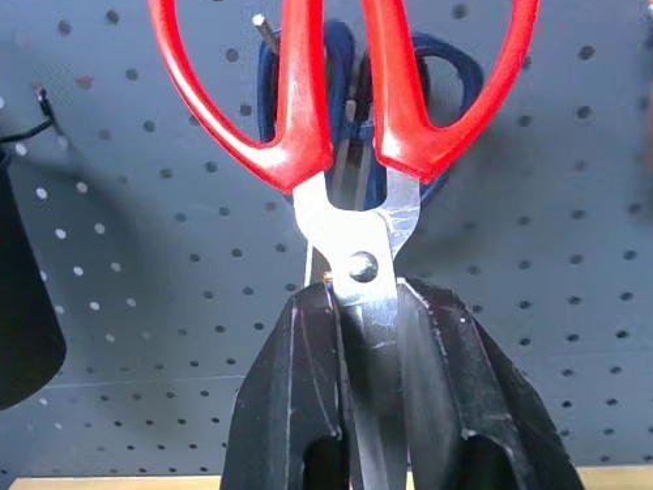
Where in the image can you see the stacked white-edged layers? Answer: This photo doesn't show any stacked white-edged layers.
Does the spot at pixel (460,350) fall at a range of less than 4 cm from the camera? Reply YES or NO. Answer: NO
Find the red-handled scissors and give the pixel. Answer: (397,82)
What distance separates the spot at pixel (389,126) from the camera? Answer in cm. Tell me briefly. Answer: Approximately 10.2 cm.
